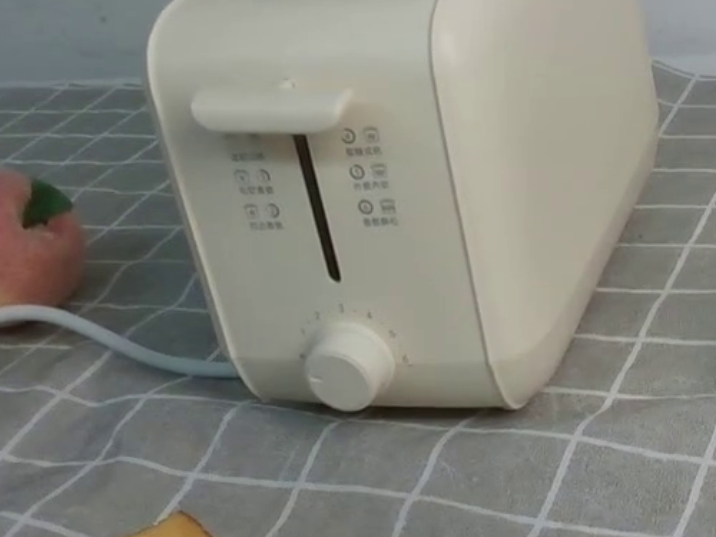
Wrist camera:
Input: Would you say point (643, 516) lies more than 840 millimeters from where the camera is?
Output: no
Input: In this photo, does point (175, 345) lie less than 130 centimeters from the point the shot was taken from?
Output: yes
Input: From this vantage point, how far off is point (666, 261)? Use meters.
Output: 0.576
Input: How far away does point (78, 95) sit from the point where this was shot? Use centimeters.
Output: 100.5
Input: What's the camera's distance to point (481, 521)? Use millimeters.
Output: 443
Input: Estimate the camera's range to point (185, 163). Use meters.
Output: 0.469
